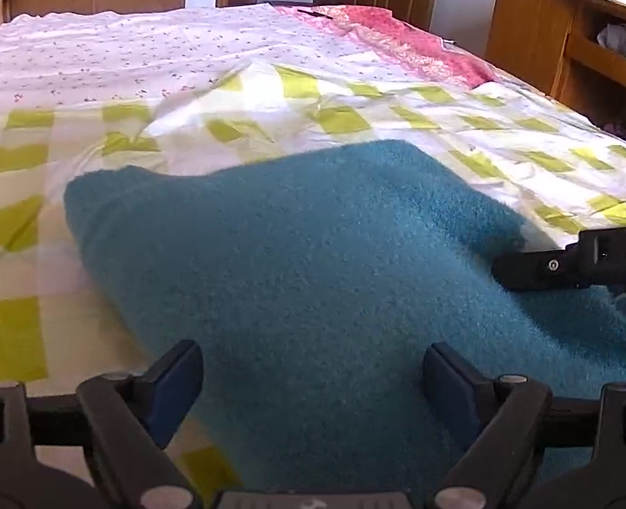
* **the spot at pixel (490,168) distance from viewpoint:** 0.491 m
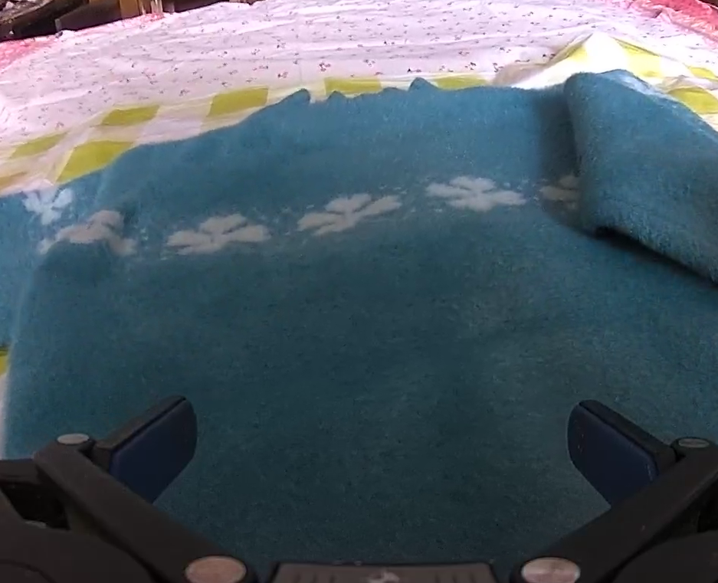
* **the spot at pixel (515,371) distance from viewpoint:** 0.210 m
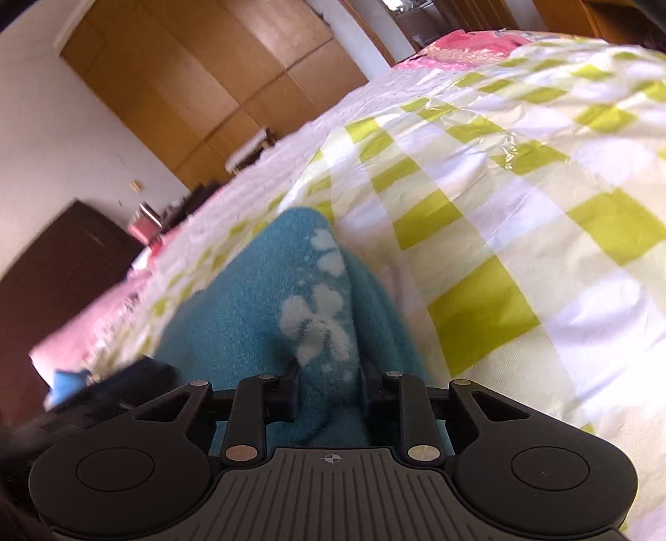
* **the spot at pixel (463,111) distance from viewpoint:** 0.338 m
